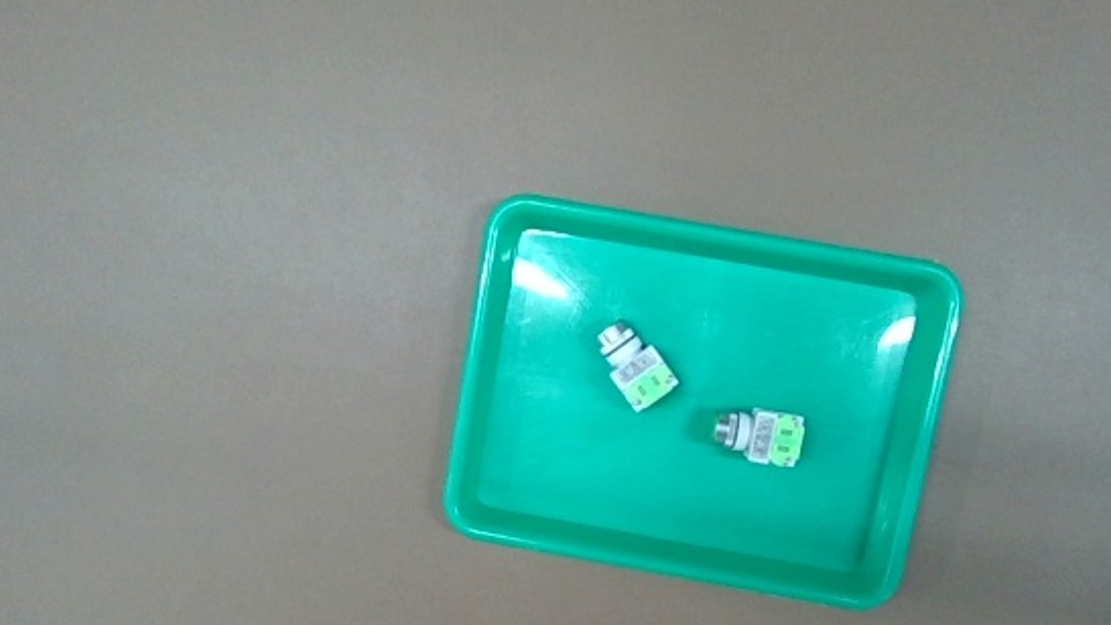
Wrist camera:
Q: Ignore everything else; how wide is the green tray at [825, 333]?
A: 33.6 cm
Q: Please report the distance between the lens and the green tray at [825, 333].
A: 57.5 cm
